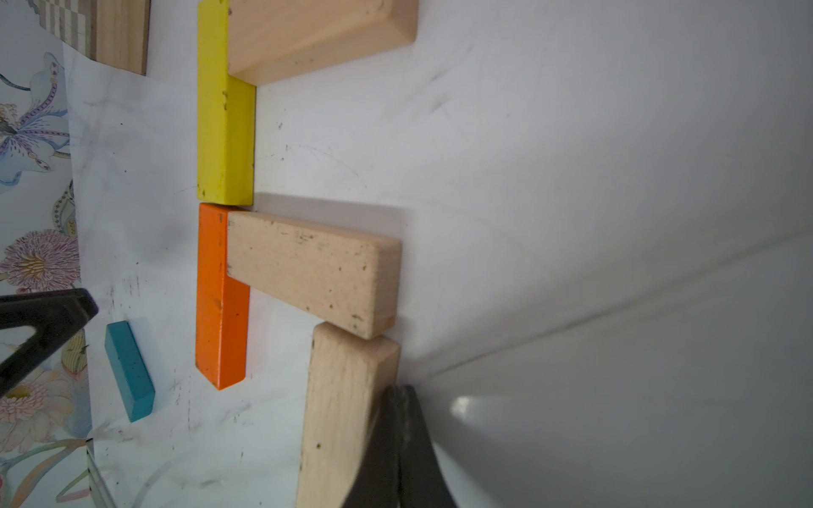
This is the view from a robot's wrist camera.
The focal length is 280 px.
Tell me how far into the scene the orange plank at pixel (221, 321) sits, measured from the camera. 5.5 inches or so.
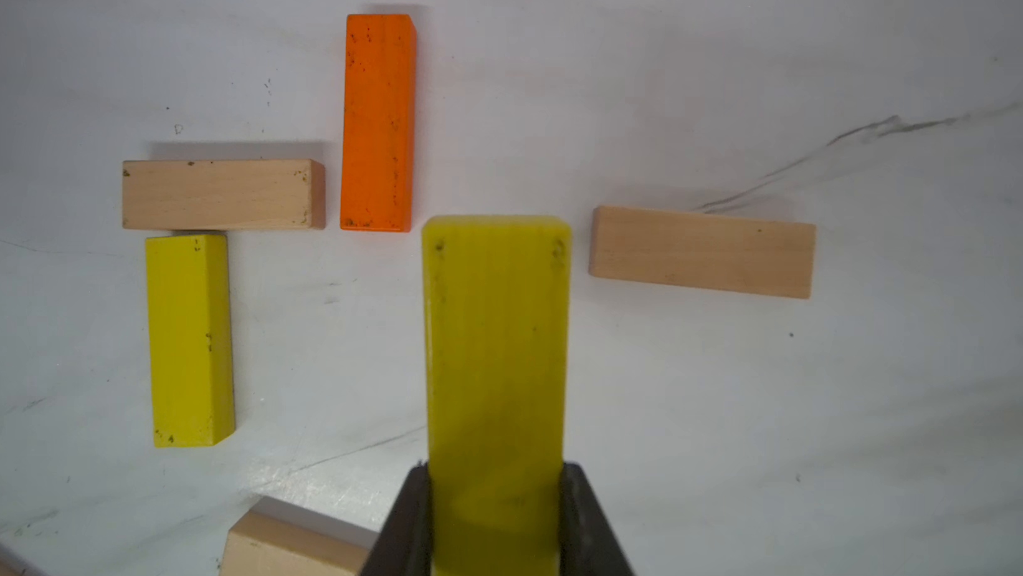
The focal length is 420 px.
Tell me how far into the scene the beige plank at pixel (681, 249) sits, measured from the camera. 6.9 inches or so.
